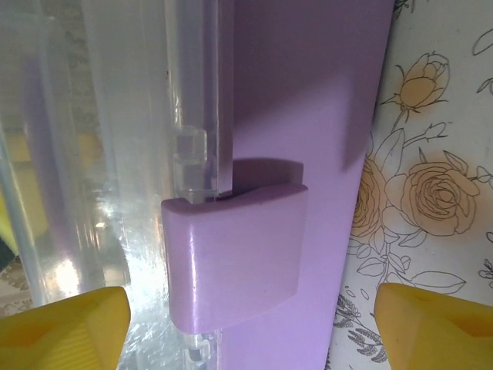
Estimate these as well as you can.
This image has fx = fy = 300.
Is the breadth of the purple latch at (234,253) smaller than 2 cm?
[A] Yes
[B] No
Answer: B
